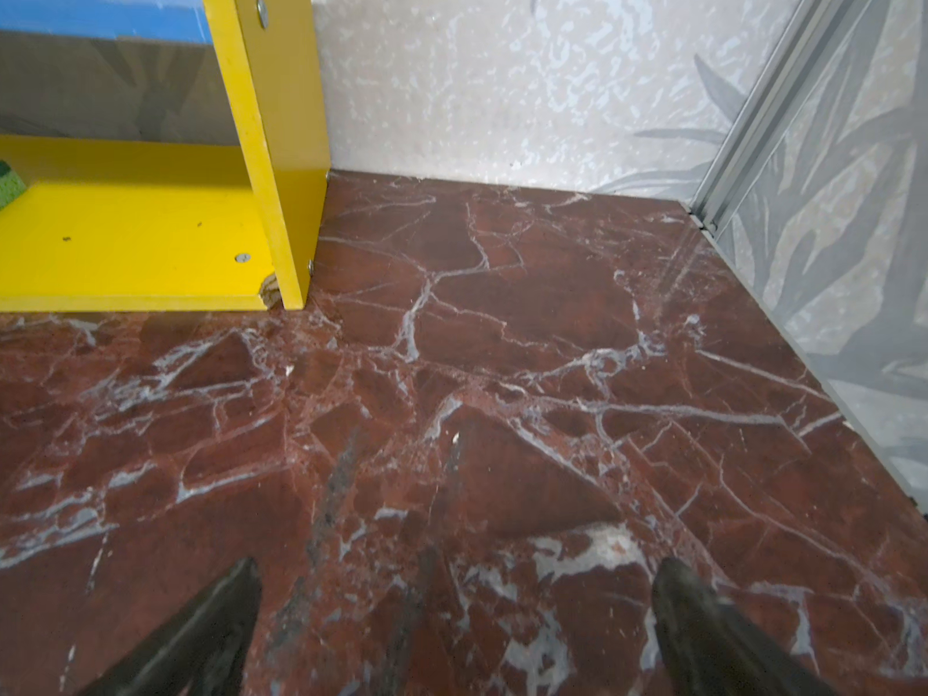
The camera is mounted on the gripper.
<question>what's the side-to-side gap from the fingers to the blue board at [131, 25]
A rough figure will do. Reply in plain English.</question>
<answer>Taken left-right from the claw, the blue board is located 12 cm to the left.</answer>
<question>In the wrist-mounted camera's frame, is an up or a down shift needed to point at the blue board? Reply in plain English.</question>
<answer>In the wrist camera image, pointing straight at the blue board requires the gripper to move up.</answer>
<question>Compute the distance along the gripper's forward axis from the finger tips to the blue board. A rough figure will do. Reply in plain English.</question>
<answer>The forward distance from the fingertips along the gripper's axis to the blue board is 12 cm.</answer>
